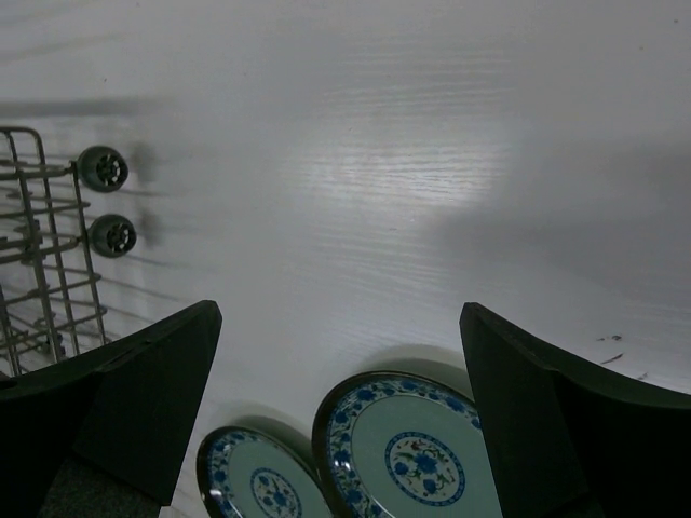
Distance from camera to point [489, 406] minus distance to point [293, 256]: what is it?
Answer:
approximately -16.8 cm
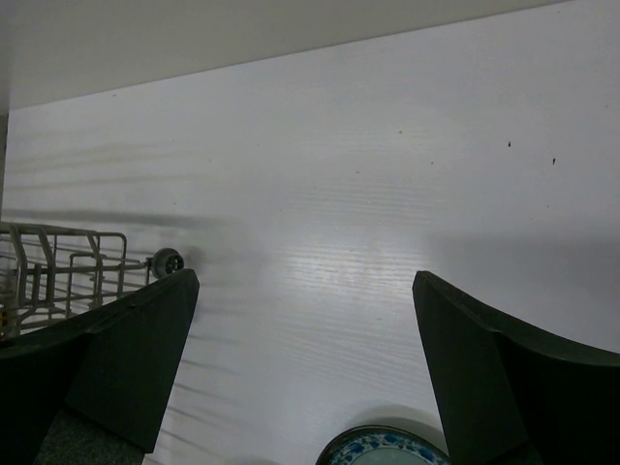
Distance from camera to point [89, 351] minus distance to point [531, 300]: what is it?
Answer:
approximately -18.7 cm
